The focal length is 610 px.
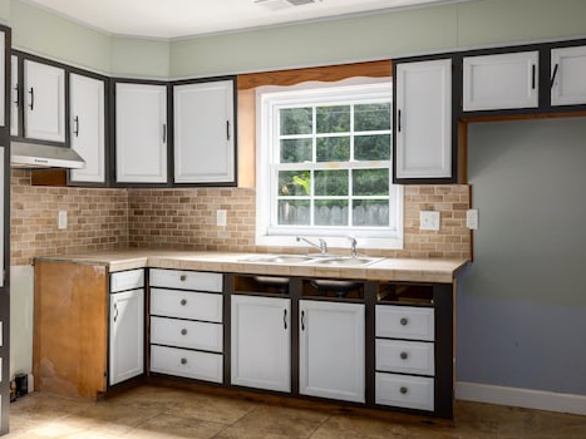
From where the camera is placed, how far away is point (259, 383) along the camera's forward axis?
3.86 metres

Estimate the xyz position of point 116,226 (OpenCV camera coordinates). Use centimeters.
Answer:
(-143, 6, 488)

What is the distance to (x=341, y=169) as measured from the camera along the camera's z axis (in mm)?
4492

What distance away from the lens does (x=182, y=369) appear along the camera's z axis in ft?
13.4

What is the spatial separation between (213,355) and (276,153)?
1602 millimetres

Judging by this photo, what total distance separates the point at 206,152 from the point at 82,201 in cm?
101

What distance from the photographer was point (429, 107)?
3.77m

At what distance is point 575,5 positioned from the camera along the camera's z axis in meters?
3.50

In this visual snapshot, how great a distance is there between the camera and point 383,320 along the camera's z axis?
3.55 m

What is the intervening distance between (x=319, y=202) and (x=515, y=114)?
1532 millimetres

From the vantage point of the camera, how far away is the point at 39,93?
145 inches

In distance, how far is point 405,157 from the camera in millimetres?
3813

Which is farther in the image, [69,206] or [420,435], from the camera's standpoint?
[69,206]

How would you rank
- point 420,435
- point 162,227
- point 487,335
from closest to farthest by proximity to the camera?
point 420,435, point 487,335, point 162,227

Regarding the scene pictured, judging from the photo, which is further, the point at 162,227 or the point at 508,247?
the point at 162,227

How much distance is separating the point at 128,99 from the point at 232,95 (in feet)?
2.50

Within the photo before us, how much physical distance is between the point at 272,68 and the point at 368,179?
3.40 feet

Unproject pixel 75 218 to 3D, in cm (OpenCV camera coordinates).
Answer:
(-159, 0, 442)

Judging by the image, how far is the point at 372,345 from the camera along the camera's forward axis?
3.58 m

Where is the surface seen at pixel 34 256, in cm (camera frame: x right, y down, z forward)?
(-173, 25, 402)

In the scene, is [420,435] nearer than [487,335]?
Yes

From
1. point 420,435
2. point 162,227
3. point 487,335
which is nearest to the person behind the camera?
point 420,435

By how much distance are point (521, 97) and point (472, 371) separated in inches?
68.3
